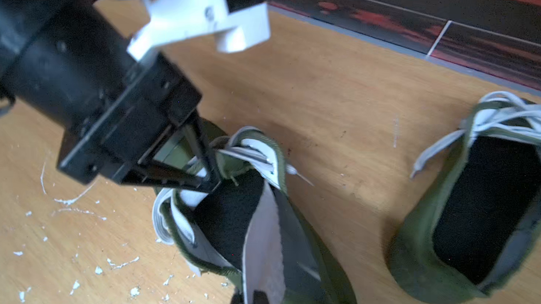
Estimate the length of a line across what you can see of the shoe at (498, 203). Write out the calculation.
Actual span ≈ 16.4 cm
Edge pixels: (476, 297), (524, 100)
Span in the image = √((524 - 476)² + (297 - 100)²) = 203 px
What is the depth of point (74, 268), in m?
0.278
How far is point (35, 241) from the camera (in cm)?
29.6
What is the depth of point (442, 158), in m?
0.302
